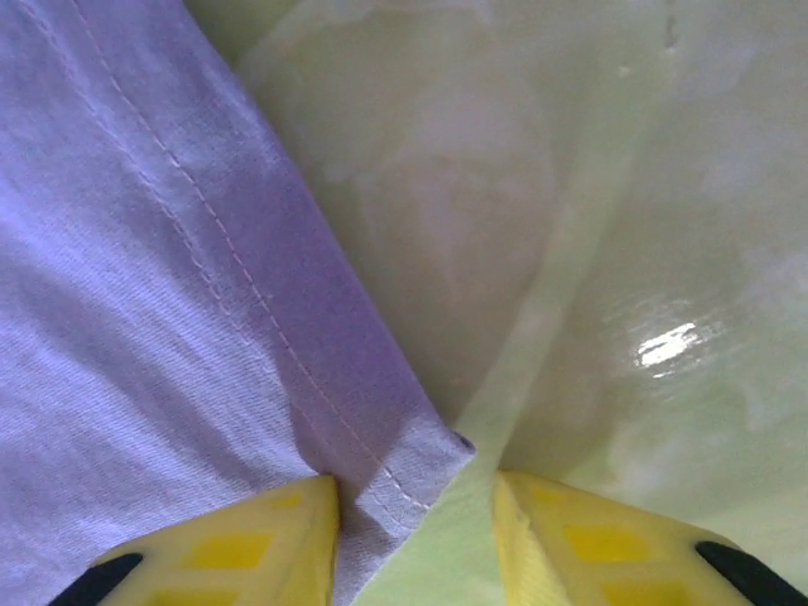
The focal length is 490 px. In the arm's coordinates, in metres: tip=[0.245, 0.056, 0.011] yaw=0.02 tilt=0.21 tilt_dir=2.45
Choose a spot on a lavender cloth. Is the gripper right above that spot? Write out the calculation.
Lavender cloth: at (200, 359)
Going straight down, the gripper lands at: (416, 496)
Offset right in the picture ≈ -0.035 m
Offset up in the picture ≈ 0.030 m
Picture right, in the arm's axes = (cos(yaw), sin(yaw)) = (cos(0.02), sin(0.02)) = (1.000, 0.020)
Picture up, in the arm's axes = (-sin(yaw), cos(yaw)) = (-0.020, 1.000)
Move = offset right × picture right + offset up × picture up = -0.035 × (1.000, 0.020) + 0.030 × (-0.020, 1.000) = (-0.036, 0.029) m
New position = tip + move = (0.245, 0.056) + (-0.036, 0.029) = (0.209, 0.085) m
Distance to move = √((-0.036)² + 0.029²) = 0.046 m
Lined up (within 0.02 m)? 0.046 ≥ 0.02, so no
